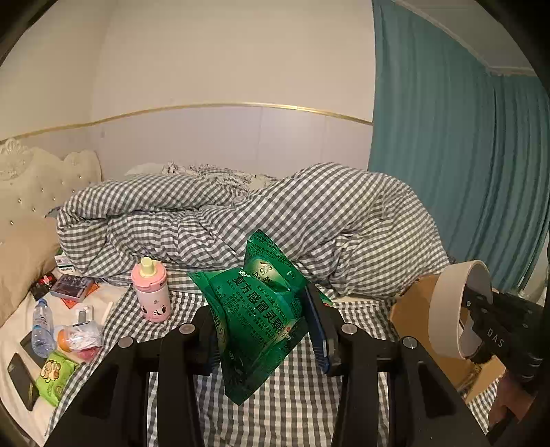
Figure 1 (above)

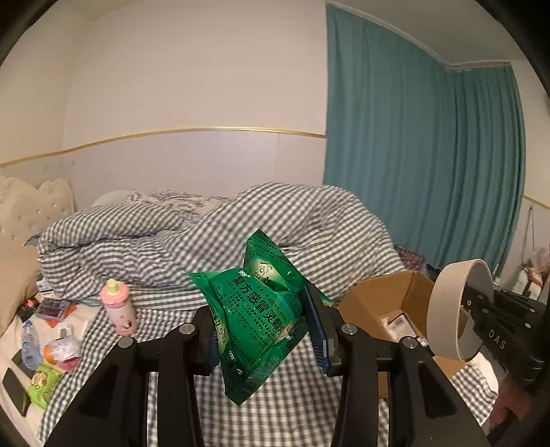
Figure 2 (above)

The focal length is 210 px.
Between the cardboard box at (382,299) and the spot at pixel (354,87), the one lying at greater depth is the spot at pixel (354,87).
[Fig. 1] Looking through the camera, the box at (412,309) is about 35.9cm away.
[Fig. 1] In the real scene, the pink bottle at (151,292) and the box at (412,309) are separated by 56.2cm, point to point.
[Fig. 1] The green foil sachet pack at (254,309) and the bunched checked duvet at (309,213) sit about 39.6cm from each other.
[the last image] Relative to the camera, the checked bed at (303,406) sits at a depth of 31.3cm.
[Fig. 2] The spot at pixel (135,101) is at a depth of 101.3cm.
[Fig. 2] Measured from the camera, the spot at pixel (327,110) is 123.0cm away.
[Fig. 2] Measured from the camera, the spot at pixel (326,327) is 7.7cm away.
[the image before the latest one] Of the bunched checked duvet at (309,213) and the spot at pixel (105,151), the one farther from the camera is the spot at pixel (105,151).
